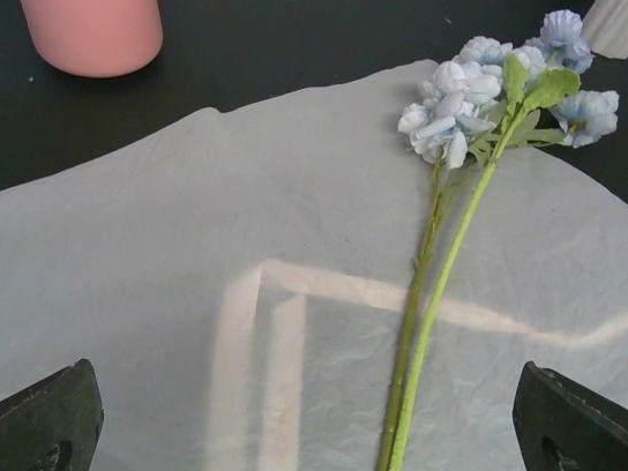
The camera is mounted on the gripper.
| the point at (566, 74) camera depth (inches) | 17.1 |
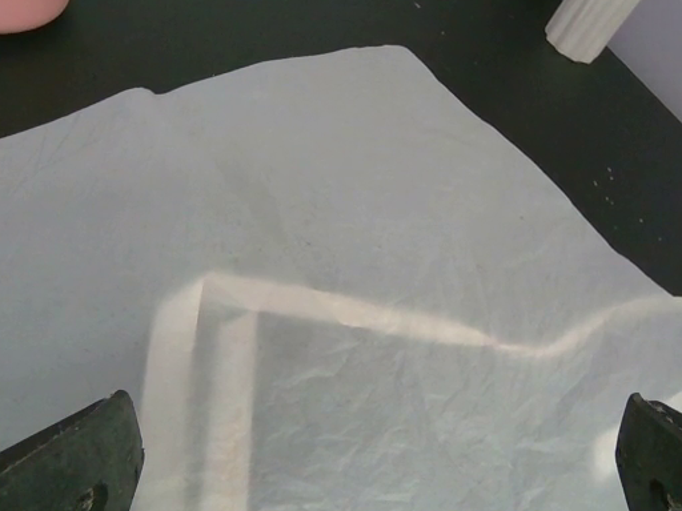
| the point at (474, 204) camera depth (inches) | 17.8 |
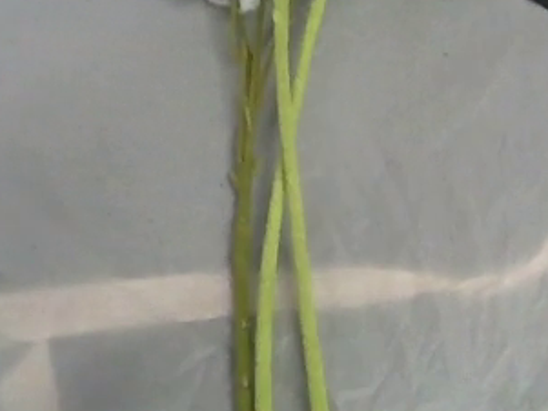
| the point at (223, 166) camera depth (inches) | 13.8 |
